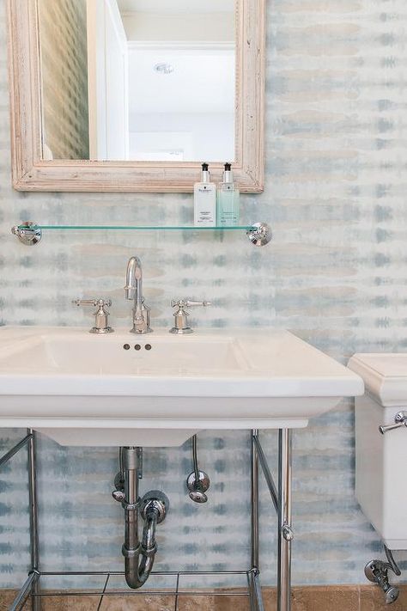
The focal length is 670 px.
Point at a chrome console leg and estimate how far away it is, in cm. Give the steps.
Location: (254, 503)
Endpoints: (254, 429), (256, 570)
Size in the image = √((256 - 254)² + (570 - 429)²) = 141 px
Real size ≈ 35.8 cm
Distance = focal length · real size / size in the image = 670 · 35.8 / 141 = 170.1 cm
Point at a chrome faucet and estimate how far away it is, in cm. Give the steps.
Location: (136, 296)
Endpoints: (130, 257), (142, 332)
Size in the image = √((142 - 130)² + (332 - 257)²) = 76 px
Real size ≈ 17.8 cm
Distance = focal length · real size / size in the image = 670 · 17.8 / 76 = 156.9 cm
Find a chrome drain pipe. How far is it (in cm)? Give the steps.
Location: (132, 510)
Endpoints: (132, 447), (142, 584)
Size in the image = √((142 - 132)² + (584 - 447)²) = 137 px
Real size ≈ 31.7 cm
Distance = focal length · real size / size in the image = 670 · 31.7 / 137 = 155.0 cm
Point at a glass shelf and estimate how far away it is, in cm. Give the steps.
Location: (34, 231)
Endpoints: (11, 231), (269, 231)
Size in the image = 269 - 11 = 258 px
Real size ≈ 64.9 cm
Distance = focal length · real size / size in the image = 670 · 64.9 / 258 = 168.5 cm
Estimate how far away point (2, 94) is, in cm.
166.5
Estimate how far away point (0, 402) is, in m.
1.214
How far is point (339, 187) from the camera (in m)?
1.700
